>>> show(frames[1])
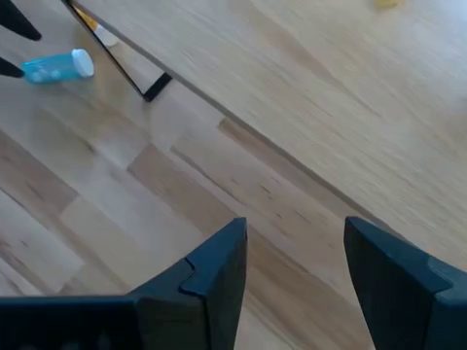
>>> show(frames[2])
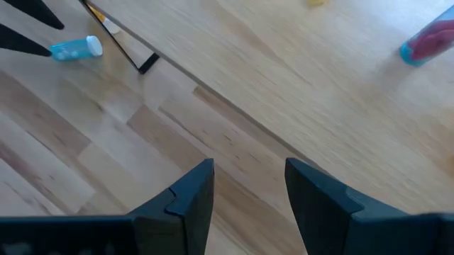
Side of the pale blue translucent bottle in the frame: left.
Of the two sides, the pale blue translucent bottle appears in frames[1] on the left.
